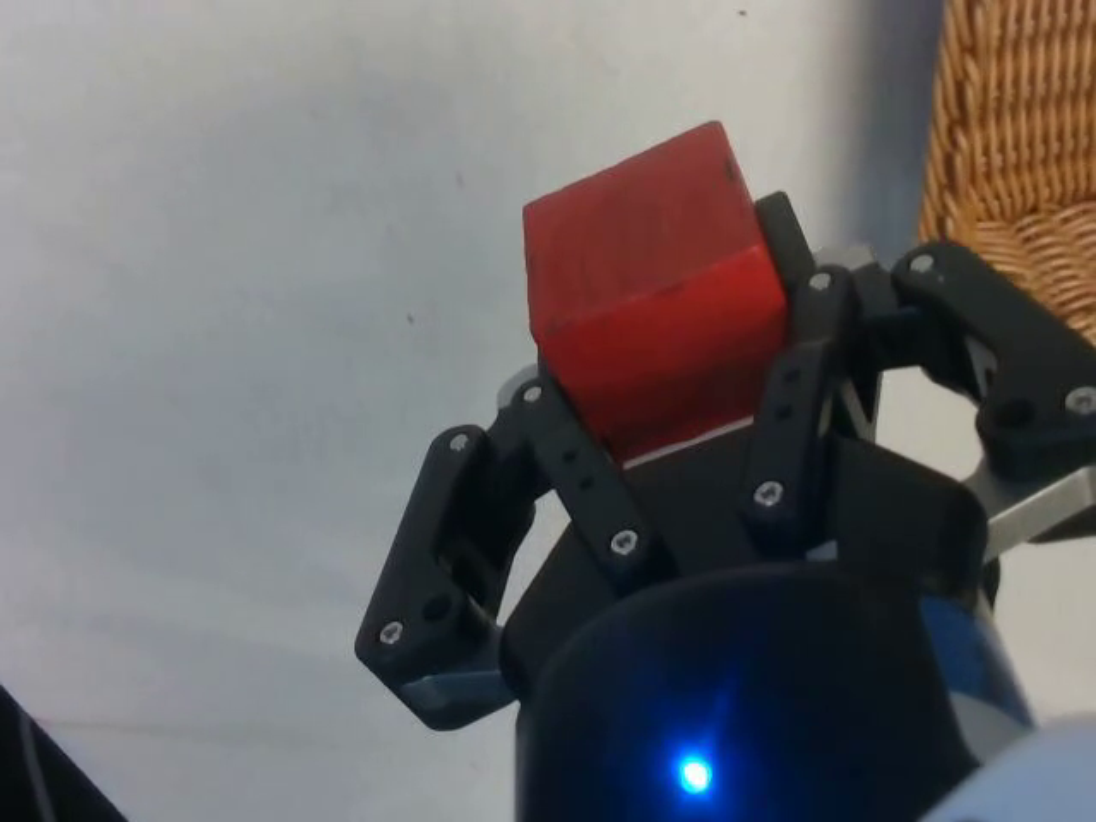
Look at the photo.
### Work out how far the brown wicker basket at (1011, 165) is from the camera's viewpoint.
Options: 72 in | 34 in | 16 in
16 in

